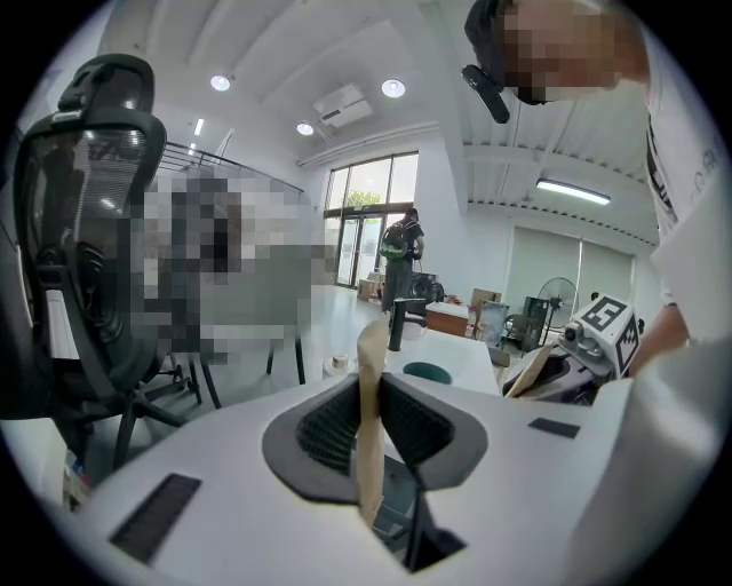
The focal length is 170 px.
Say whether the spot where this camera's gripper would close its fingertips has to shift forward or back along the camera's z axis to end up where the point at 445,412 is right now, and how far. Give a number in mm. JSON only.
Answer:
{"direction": "back", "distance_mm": 51}

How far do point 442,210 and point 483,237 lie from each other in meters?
1.125

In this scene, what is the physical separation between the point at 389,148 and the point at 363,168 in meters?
1.150

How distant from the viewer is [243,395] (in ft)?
2.403

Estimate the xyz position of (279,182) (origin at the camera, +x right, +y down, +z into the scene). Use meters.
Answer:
(-3.040, -3.826, 5.118)

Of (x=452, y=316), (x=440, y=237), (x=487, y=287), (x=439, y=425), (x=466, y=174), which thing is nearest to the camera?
(x=439, y=425)

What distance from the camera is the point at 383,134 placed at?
3.730 meters

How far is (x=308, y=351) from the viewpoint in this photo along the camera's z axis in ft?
4.798

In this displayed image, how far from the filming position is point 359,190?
5.028 m

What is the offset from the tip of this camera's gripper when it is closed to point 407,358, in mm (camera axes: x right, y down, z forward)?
(129, 170, 432)

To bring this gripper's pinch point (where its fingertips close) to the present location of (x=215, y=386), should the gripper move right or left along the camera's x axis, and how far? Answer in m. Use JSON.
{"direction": "left", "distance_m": 0.860}

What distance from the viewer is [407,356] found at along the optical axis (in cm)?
55.5

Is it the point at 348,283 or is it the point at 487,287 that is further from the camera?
the point at 348,283

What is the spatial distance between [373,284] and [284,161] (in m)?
5.398

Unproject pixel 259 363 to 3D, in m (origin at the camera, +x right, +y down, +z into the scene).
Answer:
(-0.749, 0.504, 1.046)

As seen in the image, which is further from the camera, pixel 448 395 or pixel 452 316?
pixel 452 316

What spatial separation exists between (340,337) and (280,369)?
87.5cm

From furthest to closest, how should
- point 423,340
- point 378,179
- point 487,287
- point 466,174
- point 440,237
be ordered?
point 378,179, point 440,237, point 487,287, point 466,174, point 423,340

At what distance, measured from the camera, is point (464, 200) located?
2.868 m

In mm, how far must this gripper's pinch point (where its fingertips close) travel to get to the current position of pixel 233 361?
1350

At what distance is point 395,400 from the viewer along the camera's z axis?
89 millimetres

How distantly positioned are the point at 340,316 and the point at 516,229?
4017mm

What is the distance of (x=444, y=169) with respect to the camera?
137.75 inches

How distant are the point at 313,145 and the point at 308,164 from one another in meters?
0.766

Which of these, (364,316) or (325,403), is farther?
(364,316)

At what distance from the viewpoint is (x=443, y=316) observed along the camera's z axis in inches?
58.64

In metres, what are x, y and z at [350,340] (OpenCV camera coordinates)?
(-0.171, 0.533, 1.827)
